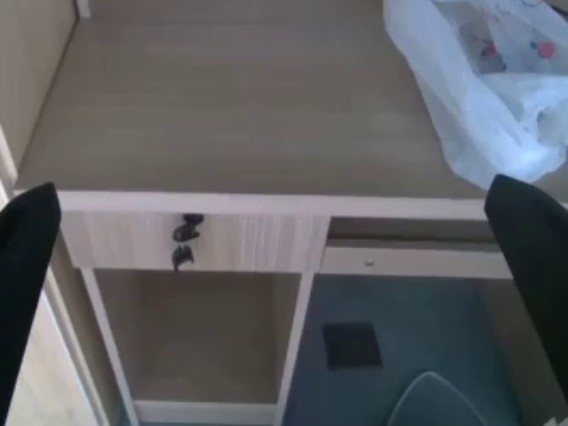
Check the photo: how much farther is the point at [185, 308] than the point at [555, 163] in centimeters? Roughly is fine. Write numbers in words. fifty-one centimetres
